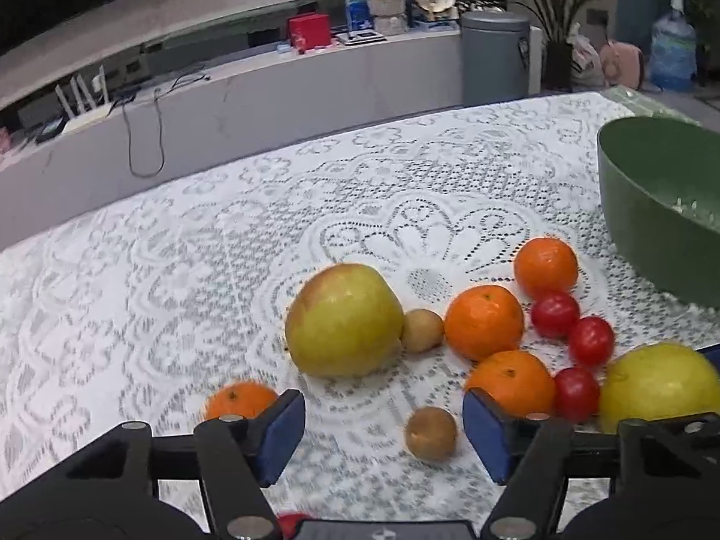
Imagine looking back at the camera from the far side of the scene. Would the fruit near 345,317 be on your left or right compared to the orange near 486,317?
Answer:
right
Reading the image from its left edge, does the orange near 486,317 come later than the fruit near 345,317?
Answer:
yes
